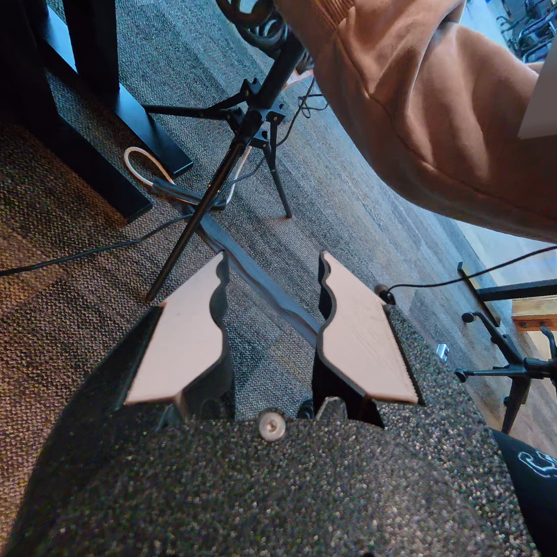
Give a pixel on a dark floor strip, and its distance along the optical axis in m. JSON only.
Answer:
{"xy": [265, 283], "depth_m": 0.753}

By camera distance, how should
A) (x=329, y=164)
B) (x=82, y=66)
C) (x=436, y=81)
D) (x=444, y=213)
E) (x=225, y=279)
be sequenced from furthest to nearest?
1. (x=329, y=164)
2. (x=82, y=66)
3. (x=444, y=213)
4. (x=436, y=81)
5. (x=225, y=279)

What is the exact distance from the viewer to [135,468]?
4.5cm

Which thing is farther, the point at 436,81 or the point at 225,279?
the point at 436,81

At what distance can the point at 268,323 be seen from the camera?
73.0 cm

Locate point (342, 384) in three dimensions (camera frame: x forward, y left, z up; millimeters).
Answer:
(68, -18, -31)

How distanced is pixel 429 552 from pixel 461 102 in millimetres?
206

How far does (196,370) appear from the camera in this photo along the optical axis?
2.68 inches

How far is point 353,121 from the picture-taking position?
17.6cm

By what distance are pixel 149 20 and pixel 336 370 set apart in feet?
3.74

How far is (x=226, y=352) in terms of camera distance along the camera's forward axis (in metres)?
0.07

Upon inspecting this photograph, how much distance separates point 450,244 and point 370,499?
6.177 ft

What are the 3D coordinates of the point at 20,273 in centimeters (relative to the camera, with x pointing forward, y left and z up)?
(46.5, 51.3, 1.0)

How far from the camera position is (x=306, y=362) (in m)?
0.78

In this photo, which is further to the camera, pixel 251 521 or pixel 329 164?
pixel 329 164

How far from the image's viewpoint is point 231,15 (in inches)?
9.46

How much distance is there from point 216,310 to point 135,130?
2.426 feet

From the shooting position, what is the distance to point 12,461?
0.41m
